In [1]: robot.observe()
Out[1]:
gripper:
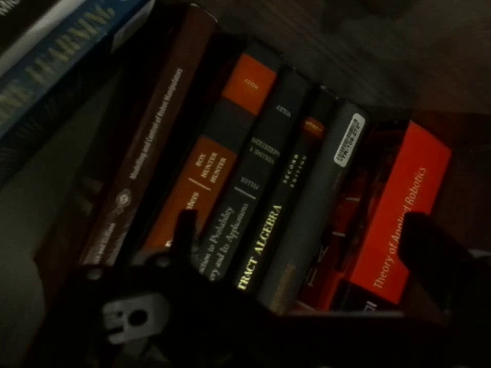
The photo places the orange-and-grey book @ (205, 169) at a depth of 250mm.
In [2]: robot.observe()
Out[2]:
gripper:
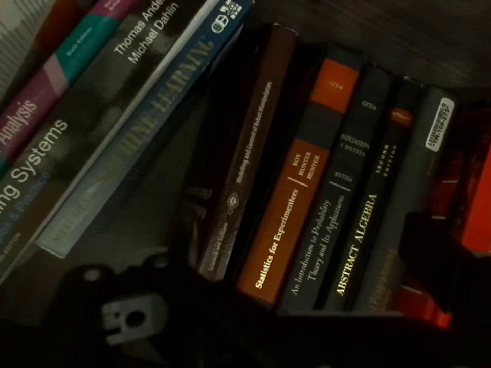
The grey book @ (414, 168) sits 300mm from the camera.
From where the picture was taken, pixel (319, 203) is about 290mm away.
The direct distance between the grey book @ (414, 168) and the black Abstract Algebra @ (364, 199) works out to 48mm.
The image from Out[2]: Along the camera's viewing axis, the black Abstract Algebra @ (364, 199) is 293mm out.
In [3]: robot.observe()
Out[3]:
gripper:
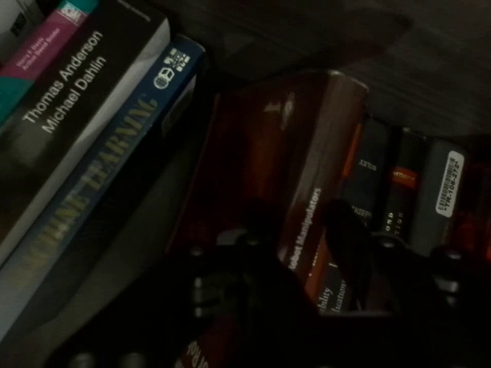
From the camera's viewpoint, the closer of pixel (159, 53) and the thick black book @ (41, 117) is the thick black book @ (41, 117).
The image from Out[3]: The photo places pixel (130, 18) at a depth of 206mm.
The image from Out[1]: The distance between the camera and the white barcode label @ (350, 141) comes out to 297mm.
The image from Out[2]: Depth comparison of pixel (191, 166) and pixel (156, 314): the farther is pixel (191, 166).
